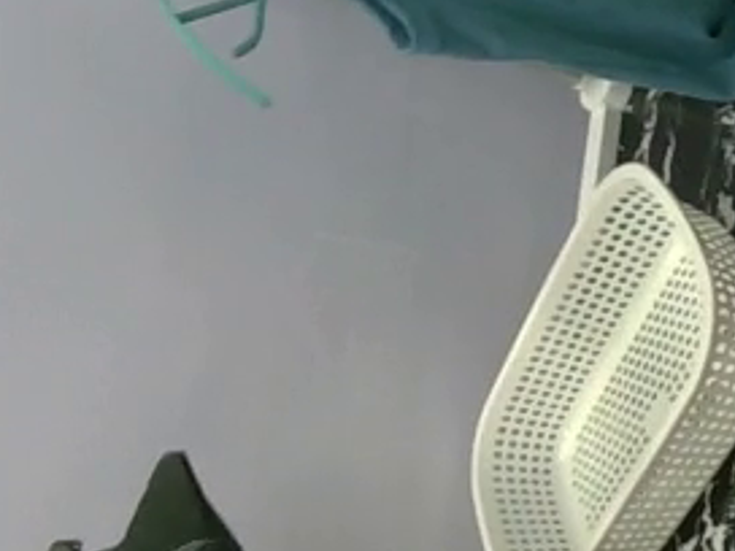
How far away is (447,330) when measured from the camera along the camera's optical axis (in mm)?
1011

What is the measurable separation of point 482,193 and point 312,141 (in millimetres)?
171

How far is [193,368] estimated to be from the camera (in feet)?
3.050

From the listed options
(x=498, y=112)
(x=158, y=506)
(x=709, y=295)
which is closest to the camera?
(x=158, y=506)

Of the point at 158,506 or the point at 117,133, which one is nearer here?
the point at 158,506

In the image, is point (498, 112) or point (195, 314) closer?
point (195, 314)

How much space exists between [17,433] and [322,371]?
0.835ft

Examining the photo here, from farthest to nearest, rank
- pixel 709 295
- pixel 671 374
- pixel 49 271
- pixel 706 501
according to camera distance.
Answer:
1. pixel 49 271
2. pixel 671 374
3. pixel 706 501
4. pixel 709 295

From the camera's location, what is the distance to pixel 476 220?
3.420 feet

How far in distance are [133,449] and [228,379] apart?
0.098 metres

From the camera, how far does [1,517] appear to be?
860 millimetres

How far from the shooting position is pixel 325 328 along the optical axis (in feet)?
3.200

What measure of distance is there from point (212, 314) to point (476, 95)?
0.343m

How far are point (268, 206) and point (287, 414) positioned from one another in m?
0.185

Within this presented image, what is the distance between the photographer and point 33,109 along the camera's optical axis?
0.932 metres

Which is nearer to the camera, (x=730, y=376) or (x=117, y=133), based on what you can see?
(x=730, y=376)

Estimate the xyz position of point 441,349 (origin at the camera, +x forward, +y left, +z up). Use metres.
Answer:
(1.005, -0.071, -0.071)

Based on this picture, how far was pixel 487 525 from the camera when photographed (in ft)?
3.031

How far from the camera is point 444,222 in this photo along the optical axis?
103.2 centimetres

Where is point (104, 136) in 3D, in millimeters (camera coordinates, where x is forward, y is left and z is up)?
(947, 214, 112)

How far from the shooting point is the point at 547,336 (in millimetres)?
926

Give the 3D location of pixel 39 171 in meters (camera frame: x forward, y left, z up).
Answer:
(0.924, 0.260, 0.080)

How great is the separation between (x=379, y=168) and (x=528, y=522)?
35.7 cm
